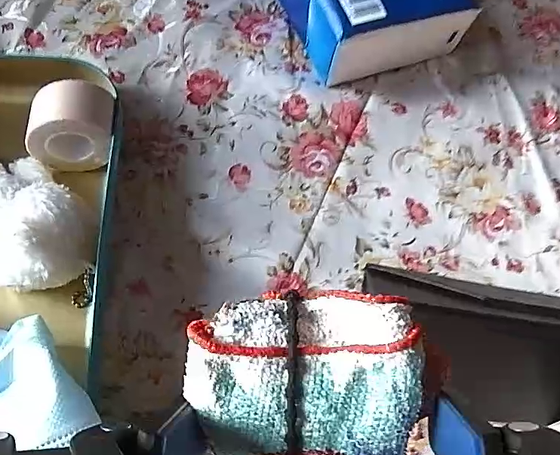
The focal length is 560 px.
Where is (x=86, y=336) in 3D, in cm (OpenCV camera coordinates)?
(-9.1, 4.9, 24.8)

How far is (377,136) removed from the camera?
1.054 feet

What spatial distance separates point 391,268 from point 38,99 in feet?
0.652

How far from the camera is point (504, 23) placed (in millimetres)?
360

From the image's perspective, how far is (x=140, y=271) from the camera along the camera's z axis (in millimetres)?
278

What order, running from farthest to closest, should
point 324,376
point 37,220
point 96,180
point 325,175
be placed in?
point 325,175 → point 96,180 → point 37,220 → point 324,376

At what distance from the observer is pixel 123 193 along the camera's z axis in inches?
11.41

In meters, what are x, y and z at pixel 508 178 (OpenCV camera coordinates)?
(0.137, -0.031, 0.321)

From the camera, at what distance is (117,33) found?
315 millimetres

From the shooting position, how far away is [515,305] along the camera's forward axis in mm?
249

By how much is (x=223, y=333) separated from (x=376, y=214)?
0.199 meters

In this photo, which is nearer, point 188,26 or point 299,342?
point 299,342

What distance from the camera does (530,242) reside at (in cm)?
30.6

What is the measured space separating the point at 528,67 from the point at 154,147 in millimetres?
251

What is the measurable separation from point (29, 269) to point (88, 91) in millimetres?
92

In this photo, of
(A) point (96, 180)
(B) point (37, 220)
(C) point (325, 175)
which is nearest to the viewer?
(B) point (37, 220)

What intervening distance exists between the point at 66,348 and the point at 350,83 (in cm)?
21.5

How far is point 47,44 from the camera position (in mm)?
307

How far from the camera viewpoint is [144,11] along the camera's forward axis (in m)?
0.321

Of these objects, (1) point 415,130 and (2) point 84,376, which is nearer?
(2) point 84,376

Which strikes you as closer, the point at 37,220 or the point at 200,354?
the point at 200,354

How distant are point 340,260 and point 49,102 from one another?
170 millimetres

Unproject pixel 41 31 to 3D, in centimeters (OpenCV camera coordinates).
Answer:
(-14.6, -12.1, 30.8)
